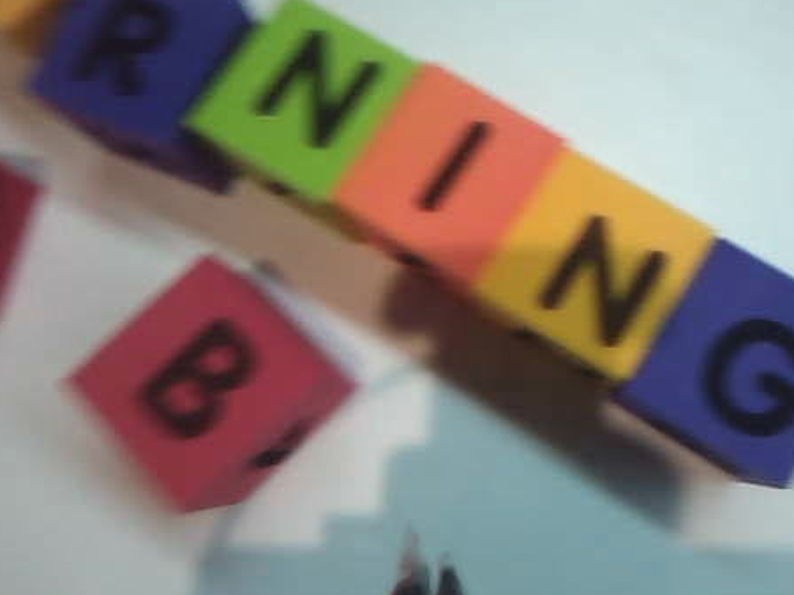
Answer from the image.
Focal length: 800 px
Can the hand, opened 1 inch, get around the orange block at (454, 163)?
no

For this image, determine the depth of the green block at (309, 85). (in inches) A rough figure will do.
about 9 inches

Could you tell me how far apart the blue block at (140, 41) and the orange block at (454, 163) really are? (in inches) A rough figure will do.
about 4 inches

